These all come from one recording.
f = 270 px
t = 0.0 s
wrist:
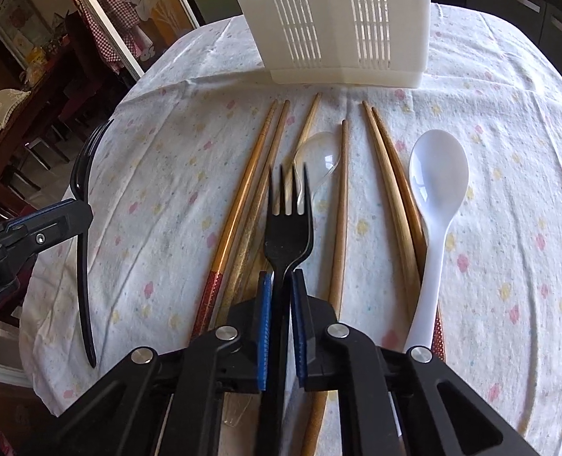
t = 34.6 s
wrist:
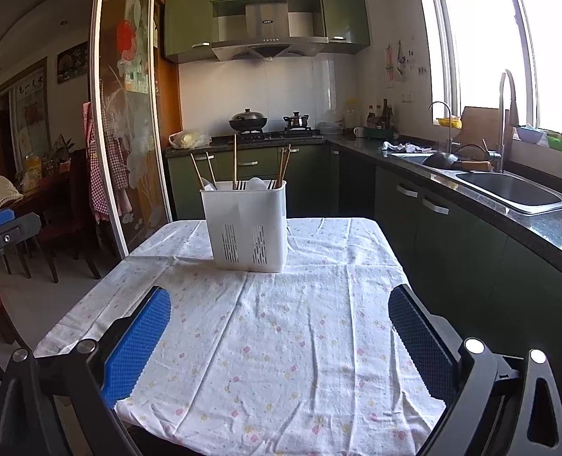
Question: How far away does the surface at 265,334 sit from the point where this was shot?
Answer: 348 mm

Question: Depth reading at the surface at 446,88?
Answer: 1315 mm

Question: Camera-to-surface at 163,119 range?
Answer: 1960 mm

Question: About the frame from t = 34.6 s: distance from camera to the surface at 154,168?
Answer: 1795 mm

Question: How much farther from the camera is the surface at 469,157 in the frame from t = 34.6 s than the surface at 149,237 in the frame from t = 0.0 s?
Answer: 823 mm

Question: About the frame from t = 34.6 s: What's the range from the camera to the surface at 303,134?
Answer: 2171 mm

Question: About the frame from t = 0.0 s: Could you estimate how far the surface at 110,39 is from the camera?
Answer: 685 mm

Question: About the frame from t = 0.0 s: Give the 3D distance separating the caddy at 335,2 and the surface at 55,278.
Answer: 328 mm

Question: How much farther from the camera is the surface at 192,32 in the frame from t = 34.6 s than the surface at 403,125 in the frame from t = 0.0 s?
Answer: 1533 mm

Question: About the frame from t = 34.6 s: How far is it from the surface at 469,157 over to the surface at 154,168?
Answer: 1978 mm

